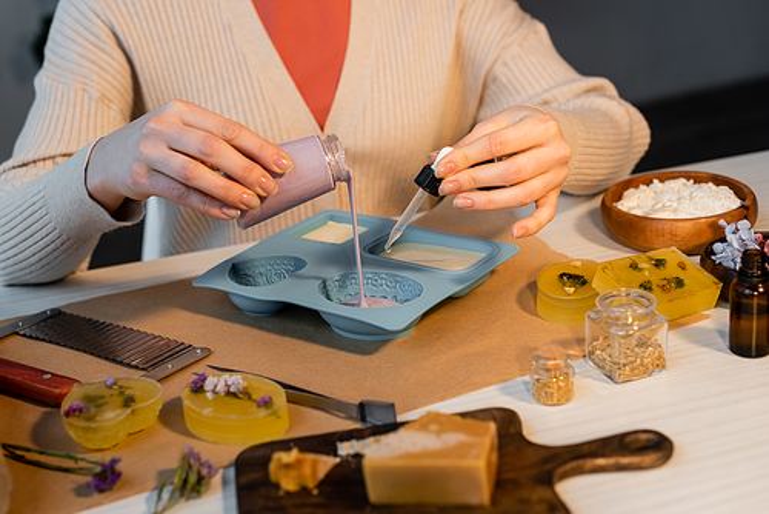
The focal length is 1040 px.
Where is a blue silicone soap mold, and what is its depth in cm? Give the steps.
Pixel: (340, 282)
Opposite edges: (193, 282), (515, 251)
Apparent span = √((515 − 193)² + (282 − 251)²) = 323 px
Actual span ≈ 25.2 cm
Distance from the camera = focal length × actual span ÷ apparent span = 1040 × 25.2 ÷ 323 = 81.1 cm
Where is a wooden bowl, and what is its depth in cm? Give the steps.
Pixel: (672, 226)
Opposite edges: (603, 222), (757, 208)
Apparent span = √((757 − 603)² + (222 − 208)²) = 155 px
Actual span ≈ 12.4 cm
Distance from the camera = focal length × actual span ÷ apparent span = 1040 × 12.4 ÷ 155 = 83.2 cm
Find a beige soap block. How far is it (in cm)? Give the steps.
Pixel: (432, 462)
Opposite edges: (363, 473), (497, 453)
Apparent span = √((497 − 363)² + (473 − 453)²) = 135 px
Actual span ≈ 7.5 cm
Distance from the camera = focal length × actual span ÷ apparent span = 1040 × 7.5 ÷ 135 = 57.8 cm
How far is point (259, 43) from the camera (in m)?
1.026
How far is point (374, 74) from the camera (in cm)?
107.0
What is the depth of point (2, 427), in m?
0.688
